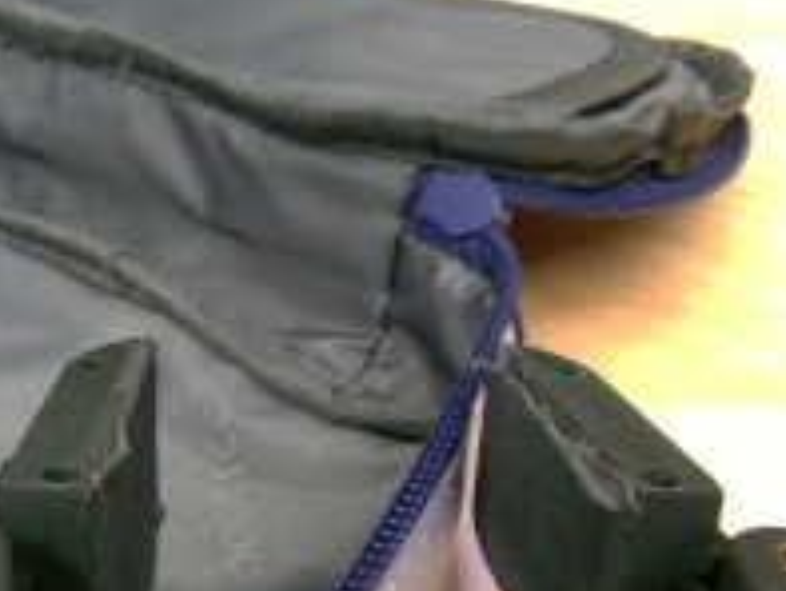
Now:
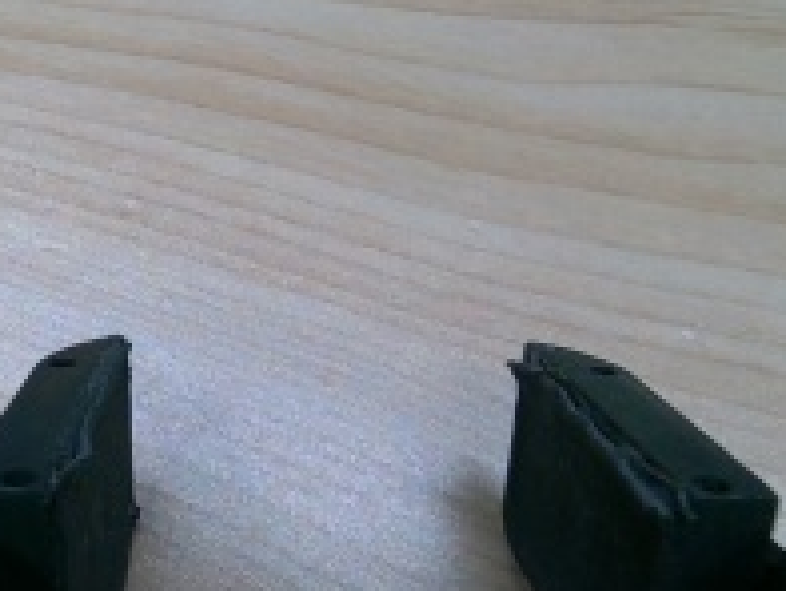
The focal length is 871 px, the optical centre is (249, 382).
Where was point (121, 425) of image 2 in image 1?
on the gripper
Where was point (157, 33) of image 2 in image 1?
out of view
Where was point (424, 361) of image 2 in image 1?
out of view
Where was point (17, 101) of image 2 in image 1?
out of view
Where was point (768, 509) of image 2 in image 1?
on the gripper
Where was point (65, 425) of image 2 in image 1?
on the gripper
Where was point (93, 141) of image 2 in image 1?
out of view
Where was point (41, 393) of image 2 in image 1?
on the gripper
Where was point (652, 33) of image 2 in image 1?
out of view
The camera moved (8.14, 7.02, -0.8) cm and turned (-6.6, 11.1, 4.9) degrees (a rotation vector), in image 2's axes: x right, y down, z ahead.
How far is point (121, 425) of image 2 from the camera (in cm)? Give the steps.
Match in image 1: it moves with the camera, so can't triangulate
Estimated depth ≈ 9.0 cm
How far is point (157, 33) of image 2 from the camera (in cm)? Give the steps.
Match in image 1: out of view, so can't triangulate
Estimated depth ≈ 15.3 cm
